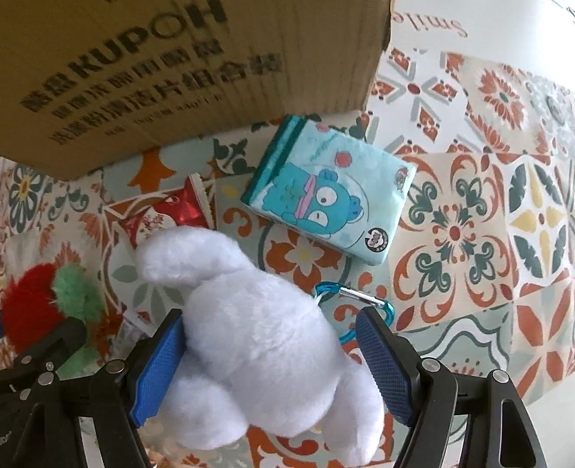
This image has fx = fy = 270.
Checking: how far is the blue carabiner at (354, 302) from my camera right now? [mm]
138
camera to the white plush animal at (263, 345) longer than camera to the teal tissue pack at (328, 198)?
No
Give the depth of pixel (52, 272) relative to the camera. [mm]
125
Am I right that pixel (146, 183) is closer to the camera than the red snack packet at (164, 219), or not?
No
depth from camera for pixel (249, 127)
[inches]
6.1
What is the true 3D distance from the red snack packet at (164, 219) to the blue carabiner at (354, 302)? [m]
0.113
